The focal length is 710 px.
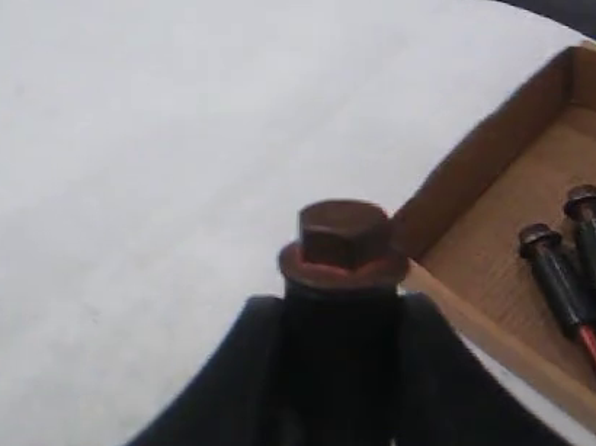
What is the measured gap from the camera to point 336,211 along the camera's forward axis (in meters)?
0.11

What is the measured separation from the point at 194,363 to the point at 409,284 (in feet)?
0.38

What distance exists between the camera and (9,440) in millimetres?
363

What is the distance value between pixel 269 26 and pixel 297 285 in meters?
0.41

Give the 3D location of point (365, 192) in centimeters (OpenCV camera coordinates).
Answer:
(3.7, -1.6, 38.4)

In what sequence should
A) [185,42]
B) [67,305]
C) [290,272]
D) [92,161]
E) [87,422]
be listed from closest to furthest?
[290,272]
[87,422]
[67,305]
[92,161]
[185,42]

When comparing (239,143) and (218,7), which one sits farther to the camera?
(218,7)

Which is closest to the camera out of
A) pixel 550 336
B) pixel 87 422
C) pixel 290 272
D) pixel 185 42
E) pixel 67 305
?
pixel 290 272

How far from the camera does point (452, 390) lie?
3.47 inches

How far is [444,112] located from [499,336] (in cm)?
16.1

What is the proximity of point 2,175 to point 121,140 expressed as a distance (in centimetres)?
8.1

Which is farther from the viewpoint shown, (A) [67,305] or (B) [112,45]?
(B) [112,45]

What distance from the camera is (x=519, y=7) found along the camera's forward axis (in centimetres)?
43.1

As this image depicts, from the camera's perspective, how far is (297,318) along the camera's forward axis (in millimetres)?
108

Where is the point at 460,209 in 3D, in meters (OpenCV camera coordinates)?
(0.081, -0.006, 0.355)

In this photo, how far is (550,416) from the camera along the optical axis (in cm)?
29.7

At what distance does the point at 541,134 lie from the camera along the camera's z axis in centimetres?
37.1

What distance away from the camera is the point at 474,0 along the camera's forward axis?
445 mm

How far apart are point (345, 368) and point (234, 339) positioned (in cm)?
1.8

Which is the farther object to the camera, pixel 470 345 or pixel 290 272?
pixel 470 345

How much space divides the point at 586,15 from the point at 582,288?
0.19 m

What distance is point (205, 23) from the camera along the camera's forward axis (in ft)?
1.67

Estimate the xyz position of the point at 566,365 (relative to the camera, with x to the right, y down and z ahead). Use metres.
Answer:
(0.113, 0.060, 0.303)
